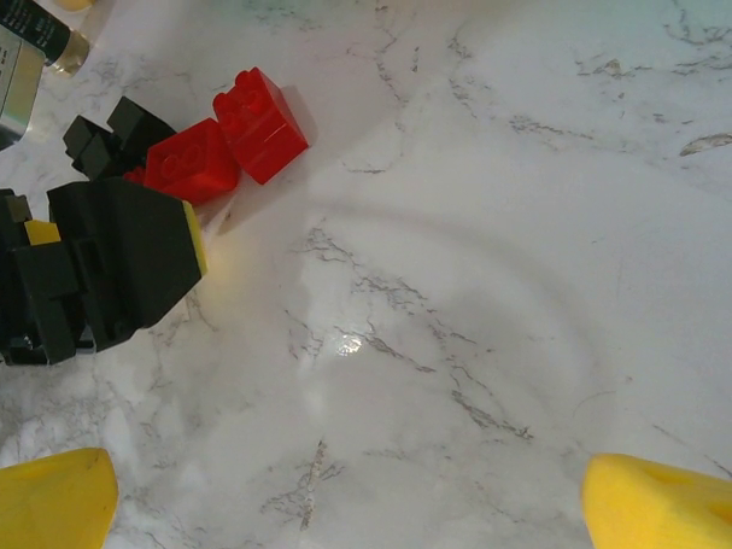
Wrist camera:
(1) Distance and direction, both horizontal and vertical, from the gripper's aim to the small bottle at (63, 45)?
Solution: Left 0.225 m; up 0.095 m
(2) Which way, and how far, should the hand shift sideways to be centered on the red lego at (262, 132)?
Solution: Left 0.042 m
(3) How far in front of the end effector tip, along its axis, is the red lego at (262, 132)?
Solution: 0.166 m
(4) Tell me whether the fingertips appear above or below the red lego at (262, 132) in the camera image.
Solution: Below
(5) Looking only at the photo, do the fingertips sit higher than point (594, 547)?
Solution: Yes
